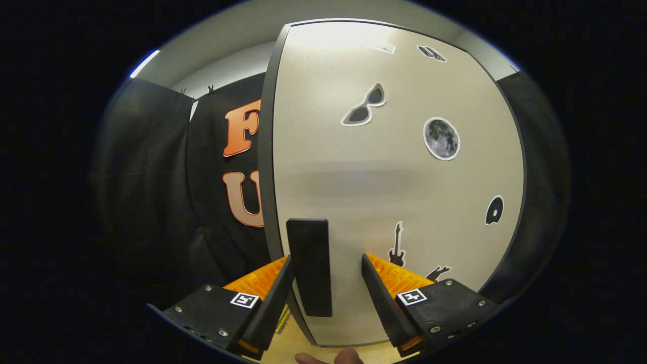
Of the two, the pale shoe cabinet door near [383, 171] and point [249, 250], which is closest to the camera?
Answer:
the pale shoe cabinet door near [383, 171]
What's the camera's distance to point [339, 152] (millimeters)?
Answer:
approximately 139mm
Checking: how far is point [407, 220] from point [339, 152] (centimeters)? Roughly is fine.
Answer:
approximately 9cm
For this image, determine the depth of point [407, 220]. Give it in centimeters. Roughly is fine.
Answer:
approximately 14cm
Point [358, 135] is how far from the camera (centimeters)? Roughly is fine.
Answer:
approximately 14cm
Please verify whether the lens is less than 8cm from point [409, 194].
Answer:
no
